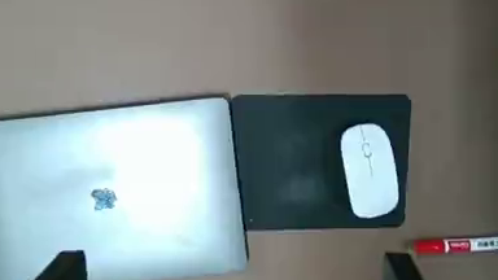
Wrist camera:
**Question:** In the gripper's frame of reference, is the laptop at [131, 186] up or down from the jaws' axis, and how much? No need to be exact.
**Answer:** It's 0.10 meters down in the gripper's frame.

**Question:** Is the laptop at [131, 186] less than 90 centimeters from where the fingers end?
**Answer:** Yes.

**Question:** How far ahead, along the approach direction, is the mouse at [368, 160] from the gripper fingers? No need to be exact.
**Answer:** It's 0.41 meters.

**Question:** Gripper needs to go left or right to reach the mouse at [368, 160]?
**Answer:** Pretty sure it's right.

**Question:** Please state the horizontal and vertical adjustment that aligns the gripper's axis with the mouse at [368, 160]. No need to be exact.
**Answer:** Move 0.12 meters right and 0.07 meters down.

